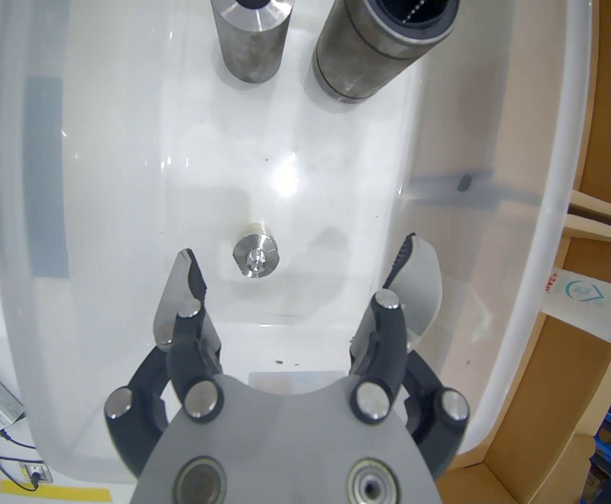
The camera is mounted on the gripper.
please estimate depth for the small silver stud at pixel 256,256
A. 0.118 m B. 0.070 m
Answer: A
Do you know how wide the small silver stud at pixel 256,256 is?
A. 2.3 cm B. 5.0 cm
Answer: A
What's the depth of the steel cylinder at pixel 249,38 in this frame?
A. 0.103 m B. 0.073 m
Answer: A
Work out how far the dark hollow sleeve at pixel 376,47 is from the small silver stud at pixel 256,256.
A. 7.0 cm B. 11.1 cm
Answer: B
